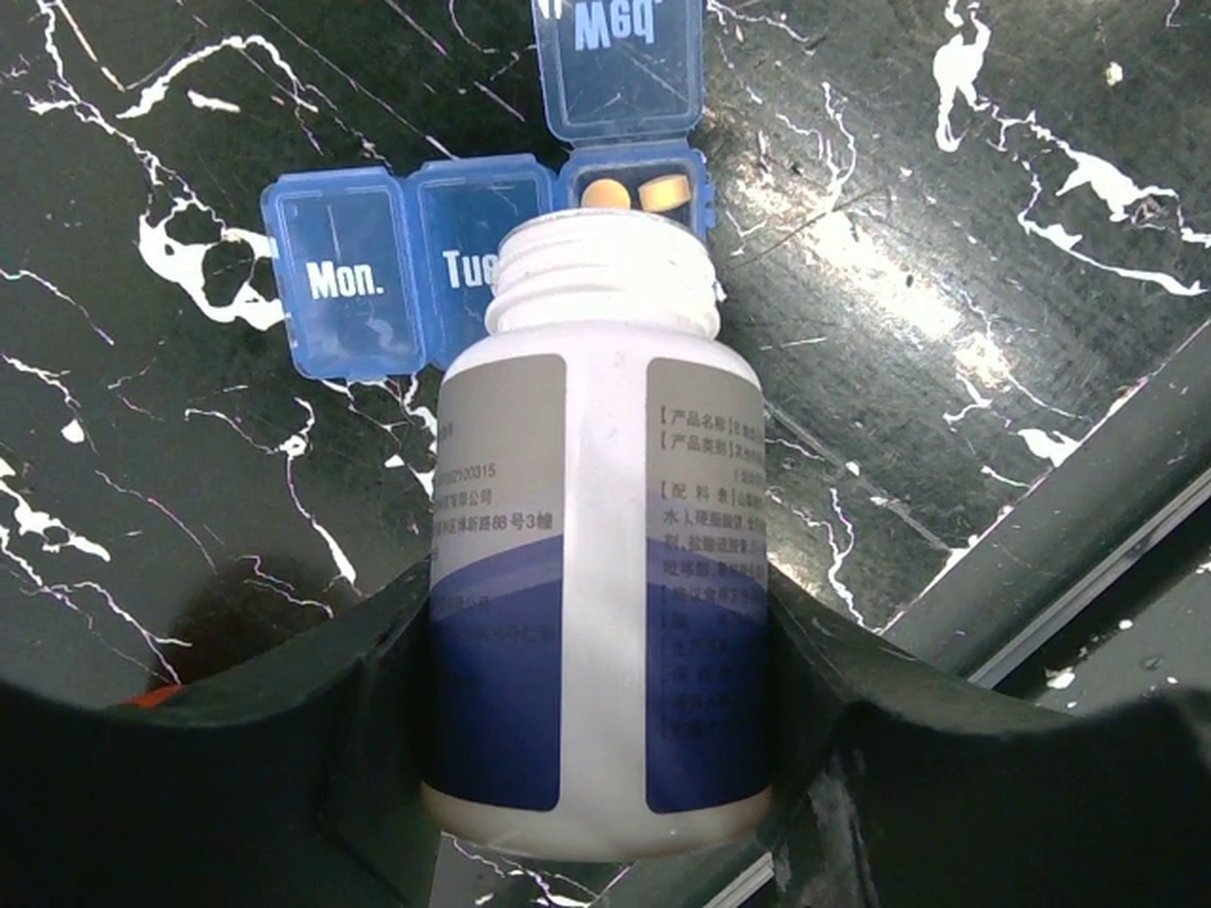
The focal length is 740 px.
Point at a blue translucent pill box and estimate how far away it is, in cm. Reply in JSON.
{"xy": [385, 260], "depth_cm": 14.2}
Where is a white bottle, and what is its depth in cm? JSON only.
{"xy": [598, 625], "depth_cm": 8.8}
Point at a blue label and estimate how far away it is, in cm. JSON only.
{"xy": [498, 628], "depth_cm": 9.0}
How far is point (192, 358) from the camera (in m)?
0.175
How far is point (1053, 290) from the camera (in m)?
0.157
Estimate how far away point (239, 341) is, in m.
0.173
